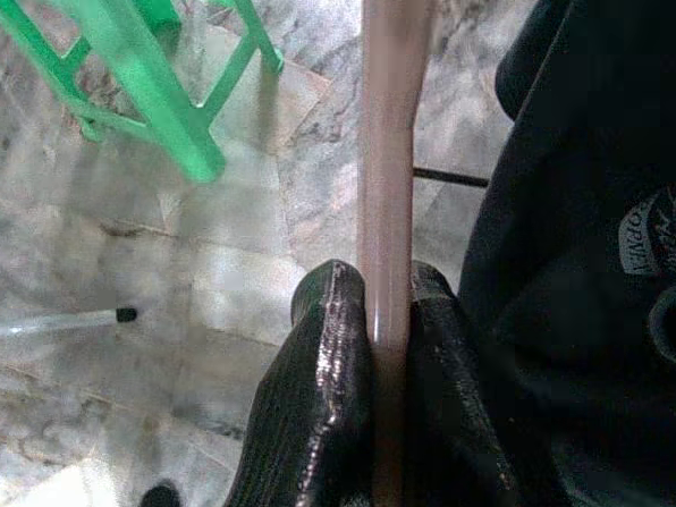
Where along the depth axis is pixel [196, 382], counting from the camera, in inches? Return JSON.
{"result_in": 29.8}
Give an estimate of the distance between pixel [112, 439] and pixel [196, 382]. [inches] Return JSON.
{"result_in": 6.2}
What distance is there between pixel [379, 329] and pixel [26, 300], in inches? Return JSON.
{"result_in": 37.3}
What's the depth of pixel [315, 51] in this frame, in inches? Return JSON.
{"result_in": 37.6}
